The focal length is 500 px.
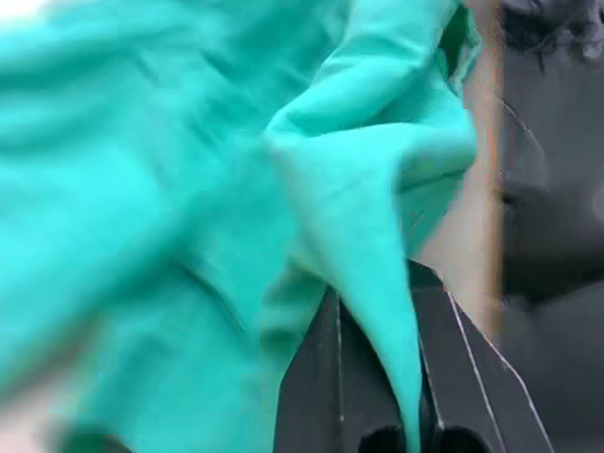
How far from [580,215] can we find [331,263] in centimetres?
40.9

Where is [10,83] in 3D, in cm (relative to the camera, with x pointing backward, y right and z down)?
(-25.1, -14.4, -7.1)

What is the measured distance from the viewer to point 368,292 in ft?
0.216

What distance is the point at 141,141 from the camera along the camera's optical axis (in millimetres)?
238

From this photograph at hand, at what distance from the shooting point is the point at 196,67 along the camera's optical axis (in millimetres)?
263

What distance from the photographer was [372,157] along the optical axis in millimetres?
74

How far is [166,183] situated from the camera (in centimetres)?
21.8

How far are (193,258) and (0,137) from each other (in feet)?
0.392

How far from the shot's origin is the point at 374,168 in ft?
0.237

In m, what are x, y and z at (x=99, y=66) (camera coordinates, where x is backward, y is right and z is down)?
(-0.266, -0.106, -0.084)

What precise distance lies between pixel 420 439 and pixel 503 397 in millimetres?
11

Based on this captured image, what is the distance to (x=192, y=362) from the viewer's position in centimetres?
17.1

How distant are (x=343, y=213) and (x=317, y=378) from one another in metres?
0.022

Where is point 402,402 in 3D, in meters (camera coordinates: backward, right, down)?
(-0.060, 0.012, 0.021)

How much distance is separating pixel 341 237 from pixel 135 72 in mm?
231

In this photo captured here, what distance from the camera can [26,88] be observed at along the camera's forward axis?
0.253 m

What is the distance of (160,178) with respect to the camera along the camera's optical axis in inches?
8.69
